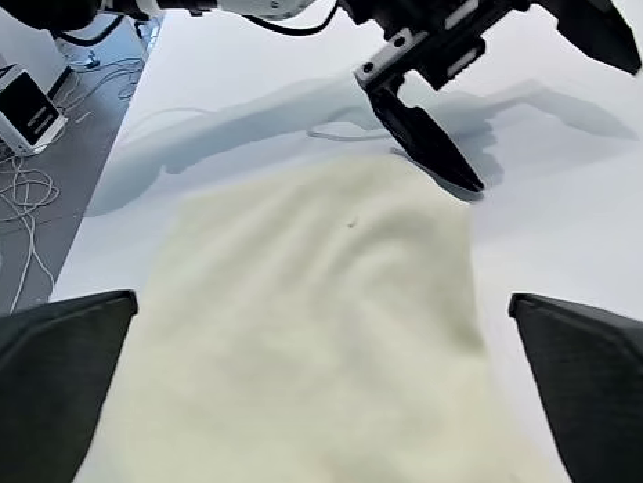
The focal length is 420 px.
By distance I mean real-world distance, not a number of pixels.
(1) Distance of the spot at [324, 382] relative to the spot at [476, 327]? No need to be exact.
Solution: I'd say 7 centimetres.
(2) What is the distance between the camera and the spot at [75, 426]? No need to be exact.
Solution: It's about 7 centimetres away.
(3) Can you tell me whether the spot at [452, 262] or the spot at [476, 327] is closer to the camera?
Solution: The spot at [476, 327] is in front.
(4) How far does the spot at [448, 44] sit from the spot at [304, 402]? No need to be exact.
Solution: I get 20 centimetres.
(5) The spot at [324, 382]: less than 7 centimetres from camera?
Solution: Nope
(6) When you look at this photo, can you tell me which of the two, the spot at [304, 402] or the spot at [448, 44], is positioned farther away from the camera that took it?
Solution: That would be the spot at [448, 44].
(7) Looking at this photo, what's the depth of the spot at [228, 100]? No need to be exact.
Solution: Roughly 39 centimetres.
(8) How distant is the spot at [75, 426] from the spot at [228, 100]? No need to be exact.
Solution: That's roughly 36 centimetres.
